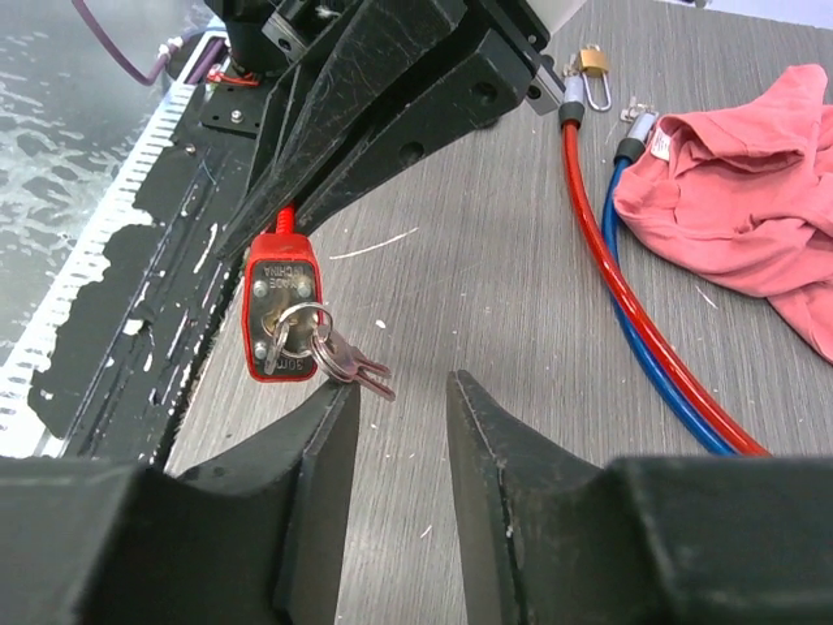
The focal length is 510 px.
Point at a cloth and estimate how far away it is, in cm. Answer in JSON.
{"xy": [726, 194], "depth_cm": 46.3}
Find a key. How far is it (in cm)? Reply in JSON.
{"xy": [342, 361], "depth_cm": 13.3}
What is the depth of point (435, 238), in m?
0.432
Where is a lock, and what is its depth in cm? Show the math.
Pixel: (281, 279)
Endpoints: (244, 293), (321, 296)
Apparent span = √((321 − 244)² + (296 − 293)²) = 77 px
Real span ≈ 1.8 cm
Distance = focal length × real span / apparent span = 510 × 1.8 / 77 = 11.9 cm
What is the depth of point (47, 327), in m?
0.371
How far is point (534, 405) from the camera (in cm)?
36.8
